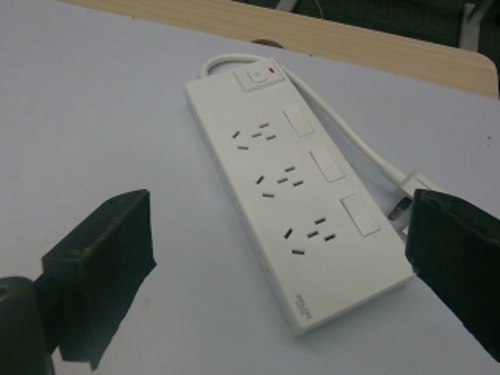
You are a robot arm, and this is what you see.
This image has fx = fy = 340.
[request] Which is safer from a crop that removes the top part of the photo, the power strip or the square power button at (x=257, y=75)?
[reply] The power strip.
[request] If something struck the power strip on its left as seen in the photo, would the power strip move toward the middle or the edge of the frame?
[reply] The edge.
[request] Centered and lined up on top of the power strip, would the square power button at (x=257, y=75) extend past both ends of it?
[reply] No.
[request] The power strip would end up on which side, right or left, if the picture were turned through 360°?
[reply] Right.
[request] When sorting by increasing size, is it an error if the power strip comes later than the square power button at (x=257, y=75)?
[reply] No.
